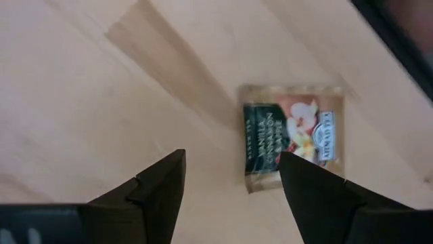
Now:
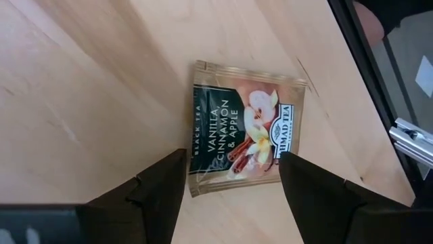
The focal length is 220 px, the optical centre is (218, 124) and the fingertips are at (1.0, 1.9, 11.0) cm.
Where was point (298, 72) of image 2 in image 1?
[336, 82]
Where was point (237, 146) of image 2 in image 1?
[284, 150]
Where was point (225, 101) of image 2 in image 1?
[270, 113]
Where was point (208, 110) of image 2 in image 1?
[256, 123]
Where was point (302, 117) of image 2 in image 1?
[345, 121]
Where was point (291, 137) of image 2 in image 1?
[335, 141]
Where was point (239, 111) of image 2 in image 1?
[283, 121]
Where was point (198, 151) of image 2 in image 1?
[251, 155]
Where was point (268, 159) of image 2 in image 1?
[313, 161]
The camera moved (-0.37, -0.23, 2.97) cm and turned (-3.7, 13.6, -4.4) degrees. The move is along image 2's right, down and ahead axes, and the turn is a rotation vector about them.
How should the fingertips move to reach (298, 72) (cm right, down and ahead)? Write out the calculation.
Match in image 1: (336, 82)
Lens distortion: small
Corrected for the turn = (336, 82) rotated by (3.7, -13.6, 4.4) degrees = (279, 78)
Disparity in x = 279 - 298 = -19 px
Pixels from centre = 279 - 218 = 61 px
Depth = (focal length * move right - pixels from centre * move ahead) / disparity = (220 * (-0.37) - 61 * 2.97) / (-19) = (-81.4 - 181.17) / (-19) = -262.57 / (-19) = 13.8 cm
Right of the camera = (x - centre x) * depth / focal length = (298 - 218) * 13.8 / 220 = 5.0 cm
Down from the camera = (y - centre y) * depth / focal length = (72 - 124) * 13.8 / 220 = -3.3 cm
From the fingertips = (right, down, depth) - fingertips = (5.0, -3.3, 13.8) - (1.0, 1.9, 11.0) = (4.0, -5.2, 2.8) cm
Between the fingers? no
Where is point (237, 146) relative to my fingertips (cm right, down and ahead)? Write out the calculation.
Match in image 1: (284, 150)
Lens distortion: small
Corrected for the turn = (284, 150) rotated by (3.7, -13.6, 4.4) degrees = (228, 138)
Disparity in x = 228 - 237 = -9 px, too small to triangulate
Depth ~ 12.0 cm
Right of the camera = (x - centre x) * depth / focal length = (237 - 218) * 12.0 / 220 = 1.0 cm
Down from the camera = (y - centre y) * depth / focal length = (146 - 124) * 12.0 / 220 = 1.2 cm
From the fingertips = (right, down, depth) - fingertips = (1.0, 1.2, 12.0) - (1.0, 1.9, 11.0) = (0.0, -0.7, 1.0) cm
Between the fingers? maybe
